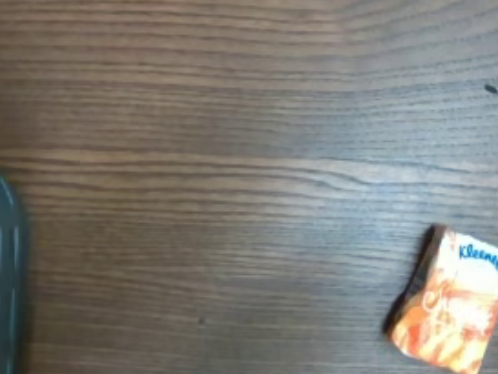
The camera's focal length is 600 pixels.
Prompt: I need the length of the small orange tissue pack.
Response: 0.073m

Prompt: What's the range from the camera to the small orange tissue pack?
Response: 0.324m

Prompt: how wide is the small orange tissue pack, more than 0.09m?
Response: no

